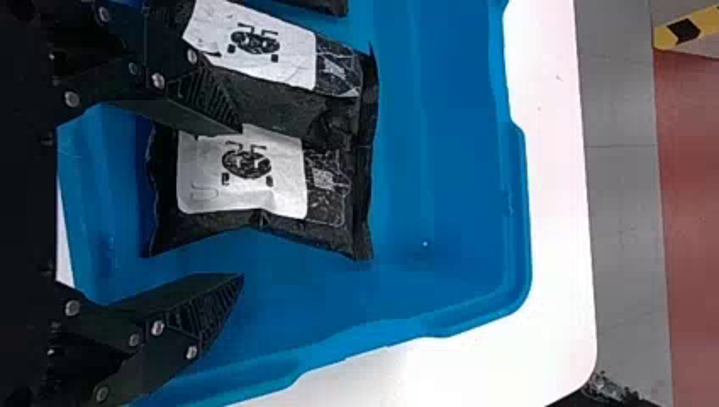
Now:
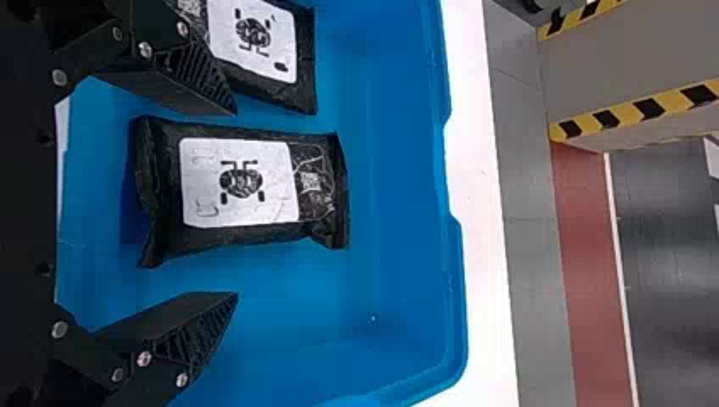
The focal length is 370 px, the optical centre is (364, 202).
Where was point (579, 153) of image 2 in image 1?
[693, 61]
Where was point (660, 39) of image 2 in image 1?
out of view
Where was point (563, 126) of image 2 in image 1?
[673, 28]
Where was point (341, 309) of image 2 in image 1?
[388, 234]
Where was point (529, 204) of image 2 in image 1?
[622, 128]
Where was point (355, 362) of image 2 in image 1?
[401, 287]
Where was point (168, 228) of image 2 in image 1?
moved
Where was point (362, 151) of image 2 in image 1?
[406, 58]
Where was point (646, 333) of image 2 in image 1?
out of view
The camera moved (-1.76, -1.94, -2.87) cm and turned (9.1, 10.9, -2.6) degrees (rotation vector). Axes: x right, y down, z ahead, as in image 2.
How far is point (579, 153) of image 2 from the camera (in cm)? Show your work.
Match in image 1: (693, 61)
Lens distortion: small
Corrected for the turn = (693, 61) rotated by (-9.1, -10.9, 2.6) degrees = (578, 149)
Shift in y = 149 - 153 = -4 px, too small to triangulate
Depth by eye: about 243.5 cm
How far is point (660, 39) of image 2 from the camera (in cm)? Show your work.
Match in image 1: out of view, so can't triangulate
Depth by eye: about 174.4 cm
